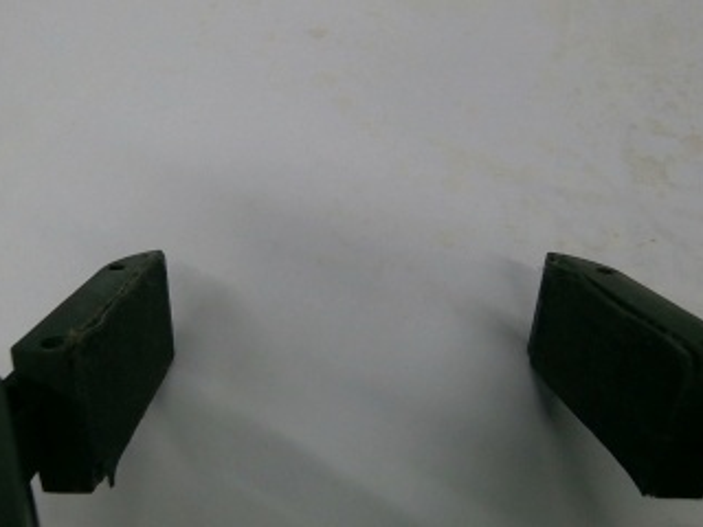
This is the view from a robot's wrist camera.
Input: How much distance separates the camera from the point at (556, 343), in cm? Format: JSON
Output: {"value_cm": 9.6}
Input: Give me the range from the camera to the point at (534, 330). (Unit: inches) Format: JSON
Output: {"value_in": 4.1}
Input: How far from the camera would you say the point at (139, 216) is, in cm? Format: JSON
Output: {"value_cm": 14.1}
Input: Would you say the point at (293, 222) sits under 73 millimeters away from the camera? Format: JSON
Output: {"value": false}
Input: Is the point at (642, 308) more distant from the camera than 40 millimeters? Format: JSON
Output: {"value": true}
